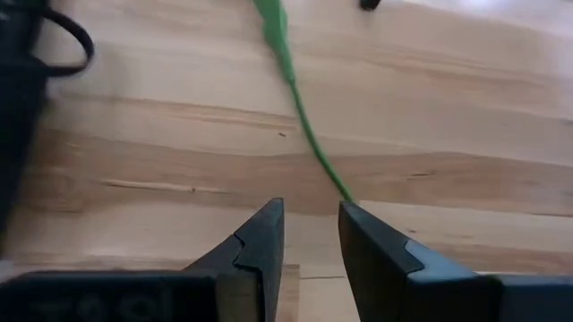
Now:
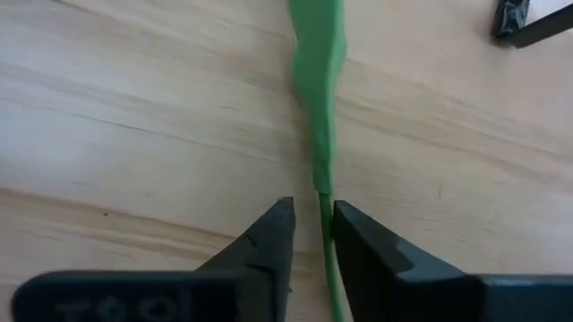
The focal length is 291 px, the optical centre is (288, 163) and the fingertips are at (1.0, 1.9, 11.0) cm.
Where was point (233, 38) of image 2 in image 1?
[229, 21]
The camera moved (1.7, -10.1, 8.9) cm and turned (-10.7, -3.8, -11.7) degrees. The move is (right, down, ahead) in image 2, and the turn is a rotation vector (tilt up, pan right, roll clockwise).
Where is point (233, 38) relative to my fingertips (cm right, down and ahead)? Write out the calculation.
Same point in image 1: (229, 21)
Lens distortion: small
With the camera's turn undone = (229, 21) rotated by (10.7, 3.8, 11.7) degrees = (282, -61)
Disparity in y = -61 - 38 = -99 px
Pixels from centre = -61 - 163 = -224 px
Depth = (focal length · move down - pixels from centre · move ahead) / disparity = (291 · (-10.1) - (-224) · 8.9) / (-99) = (-2939.1 - (-1993.6)) / (-99) = -945.5 / (-99) = 9.6 cm
Right of the camera = (x - centre x) · depth / focal length = (233 - 288) · 9.6 / 291 = -1.8 cm
Down from the camera = (y - centre y) · depth / focal length = (38 - 163) · 9.6 / 291 = -4.1 cm
From the fingertips = (right, down, depth) - fingertips = (-1.8, -4.1, 9.6) - (1.0, 1.9, 11.0) = (-2.8, -6.0, -1.4) cm
Between the fingers? no
